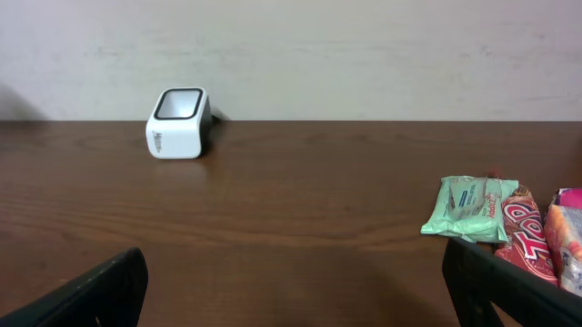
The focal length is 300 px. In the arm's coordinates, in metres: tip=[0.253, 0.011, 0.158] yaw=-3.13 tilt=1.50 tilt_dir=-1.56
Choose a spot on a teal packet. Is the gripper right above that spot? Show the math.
Teal packet: at (467, 213)
Going straight down, the gripper lands: below the picture
Error right in the picture ≈ 0.191 m
Error up in the picture ≈ 0.188 m
Picture right, in the arm's axes = (cos(yaw), sin(yaw)) = (cos(-3.13), sin(-3.13)) = (-1.000, -0.012)
Picture up, in the arm's axes = (-sin(yaw), cos(yaw)) = (0.012, -1.000)
Move = error right × picture right + error up × picture up = 0.191 × (-1.000, -0.012) + 0.188 × (0.012, -1.000) = (-0.189, -0.190) m
New position = tip + move = (0.253, 0.011) + (-0.189, -0.190) = (0.064, -0.179) m
Distance to move = √((-0.189)² + (-0.190)²) = 0.268 m
Lined up (within 0.02 m)? 0.268 ≥ 0.02, so no
